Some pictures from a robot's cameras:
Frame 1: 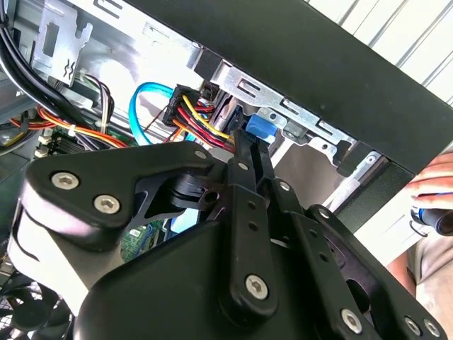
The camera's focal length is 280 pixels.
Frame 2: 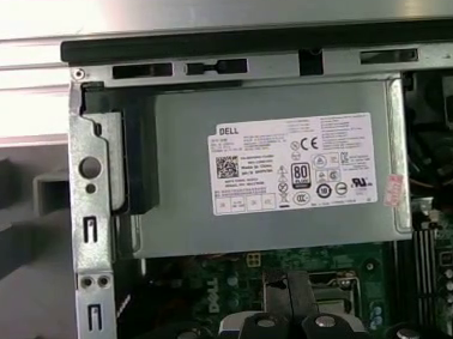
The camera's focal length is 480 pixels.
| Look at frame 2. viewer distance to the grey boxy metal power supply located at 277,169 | 0.221 m |
